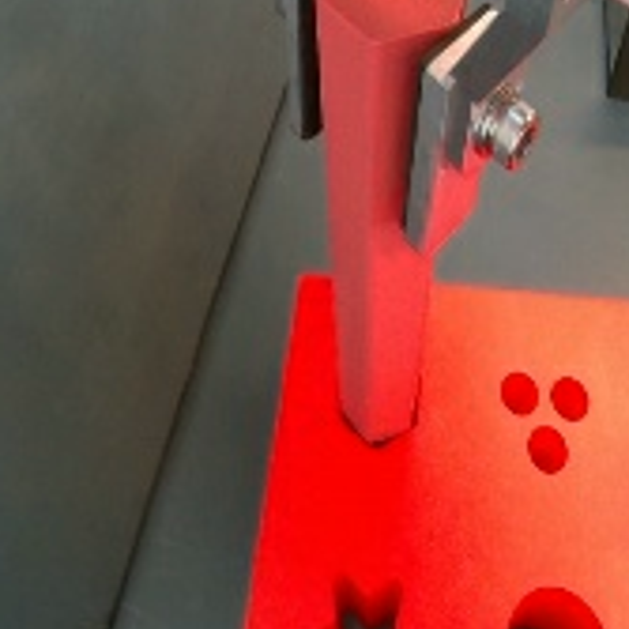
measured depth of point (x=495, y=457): 22.9 cm.
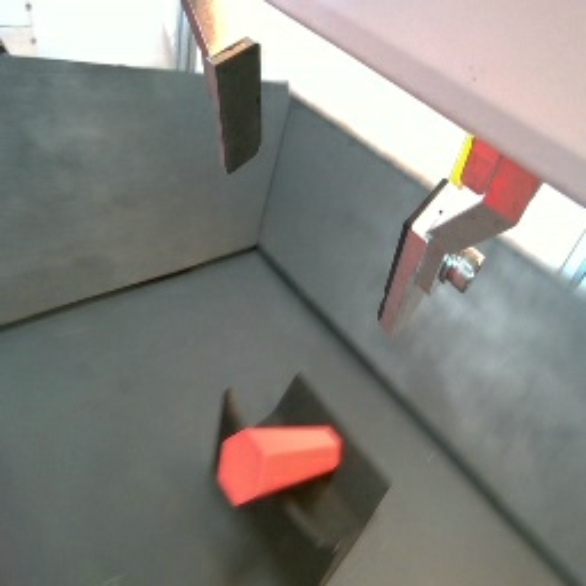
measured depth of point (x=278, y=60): 75.4 cm.
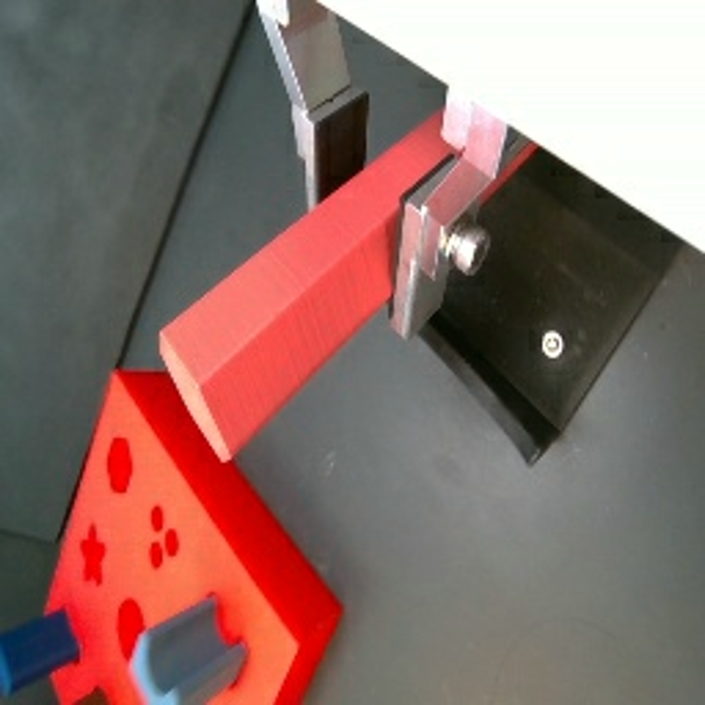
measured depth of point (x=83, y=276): 39.4 cm.
